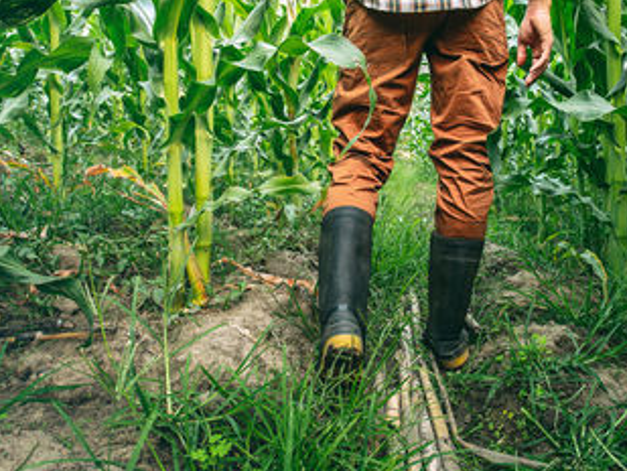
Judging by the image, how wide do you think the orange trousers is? 1.4 ft
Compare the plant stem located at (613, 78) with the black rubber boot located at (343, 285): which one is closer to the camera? the black rubber boot
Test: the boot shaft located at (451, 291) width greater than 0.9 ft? no
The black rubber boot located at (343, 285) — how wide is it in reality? 0.4 ft
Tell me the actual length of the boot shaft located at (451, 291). 1.0 ft
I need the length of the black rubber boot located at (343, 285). 1.2 ft
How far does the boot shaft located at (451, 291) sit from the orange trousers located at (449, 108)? 1.5 ft
